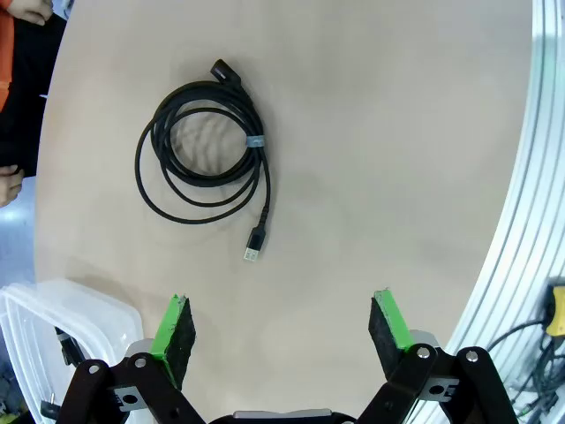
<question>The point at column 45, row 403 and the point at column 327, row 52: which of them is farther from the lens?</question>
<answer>The point at column 45, row 403</answer>
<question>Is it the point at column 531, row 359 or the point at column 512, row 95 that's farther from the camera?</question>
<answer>The point at column 531, row 359</answer>
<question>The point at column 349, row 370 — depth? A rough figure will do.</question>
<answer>0.34 meters</answer>
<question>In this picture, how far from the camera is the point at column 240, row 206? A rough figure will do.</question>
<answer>0.30 meters</answer>
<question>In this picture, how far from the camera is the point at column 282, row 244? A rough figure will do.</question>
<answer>0.33 meters</answer>
